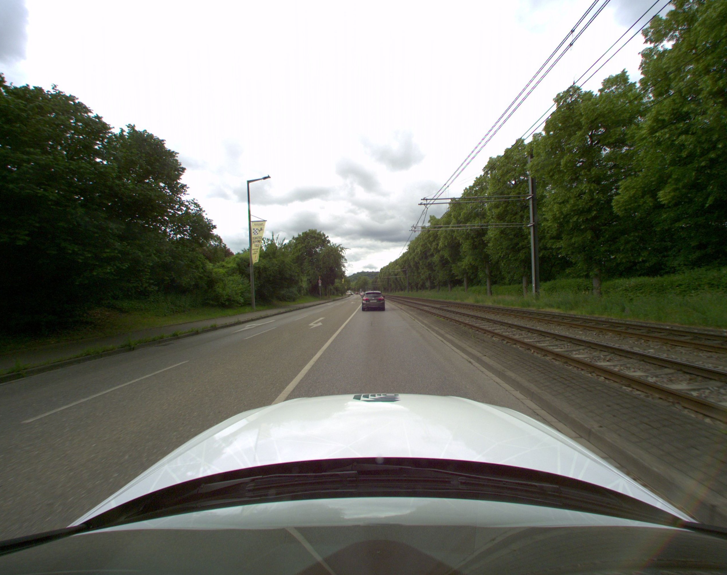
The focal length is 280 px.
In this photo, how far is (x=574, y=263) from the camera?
2112 cm

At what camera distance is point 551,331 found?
8950mm

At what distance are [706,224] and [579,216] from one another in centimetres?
508

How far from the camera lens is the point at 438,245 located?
4625cm

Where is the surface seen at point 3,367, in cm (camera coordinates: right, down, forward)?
(-807, 178, 654)

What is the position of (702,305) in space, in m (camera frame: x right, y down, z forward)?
(10.74, 0.57, 8.49)

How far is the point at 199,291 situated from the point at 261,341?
13.0 metres

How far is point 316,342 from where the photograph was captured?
27.2ft

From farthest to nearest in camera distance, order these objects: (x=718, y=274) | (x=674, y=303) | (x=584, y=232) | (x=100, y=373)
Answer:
1. (x=584, y=232)
2. (x=718, y=274)
3. (x=674, y=303)
4. (x=100, y=373)

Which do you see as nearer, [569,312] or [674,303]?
[674,303]

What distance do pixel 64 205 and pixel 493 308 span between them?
2124 centimetres

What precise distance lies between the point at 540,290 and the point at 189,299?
23.2 m

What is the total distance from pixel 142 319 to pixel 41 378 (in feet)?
30.2

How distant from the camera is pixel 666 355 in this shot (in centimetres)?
546

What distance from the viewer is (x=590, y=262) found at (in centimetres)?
1658

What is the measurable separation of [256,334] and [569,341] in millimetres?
10146

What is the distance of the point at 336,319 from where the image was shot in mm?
15081

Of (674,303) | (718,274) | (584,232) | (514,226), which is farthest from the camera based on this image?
(514,226)

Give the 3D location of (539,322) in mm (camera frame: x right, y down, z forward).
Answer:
(7435, 1454, 11533)

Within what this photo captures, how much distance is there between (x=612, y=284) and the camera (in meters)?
15.2

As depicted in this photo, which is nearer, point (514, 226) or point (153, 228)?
point (153, 228)

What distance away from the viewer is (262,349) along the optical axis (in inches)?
294

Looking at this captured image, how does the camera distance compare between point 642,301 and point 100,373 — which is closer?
point 100,373
